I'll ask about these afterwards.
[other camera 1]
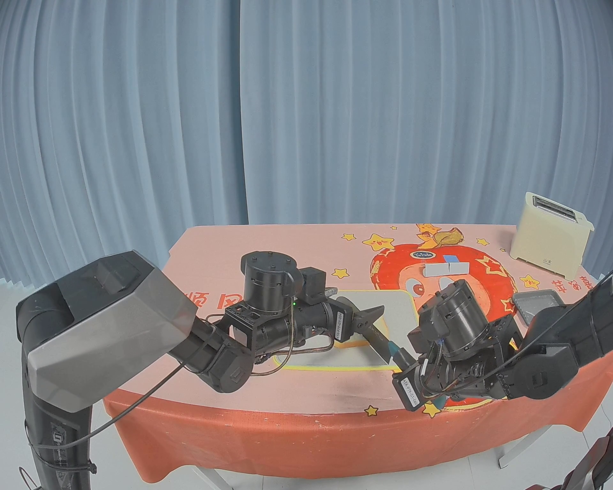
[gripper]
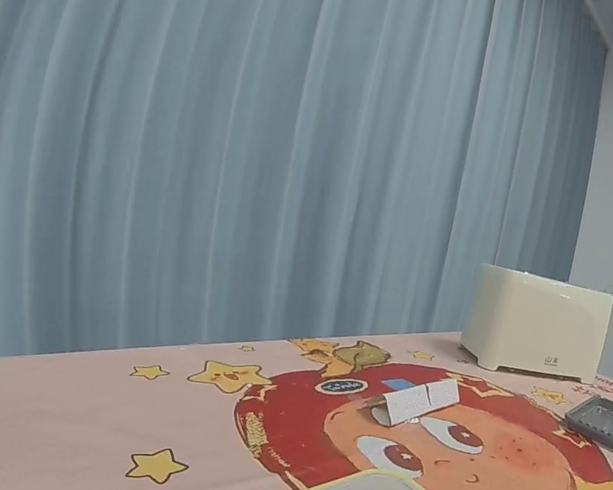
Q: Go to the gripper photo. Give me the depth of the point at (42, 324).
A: 757 mm
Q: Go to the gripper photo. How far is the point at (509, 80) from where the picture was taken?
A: 1641 mm
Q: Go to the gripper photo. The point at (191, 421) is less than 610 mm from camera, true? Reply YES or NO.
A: YES
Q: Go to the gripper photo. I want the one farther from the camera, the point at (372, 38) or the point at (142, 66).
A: the point at (372, 38)
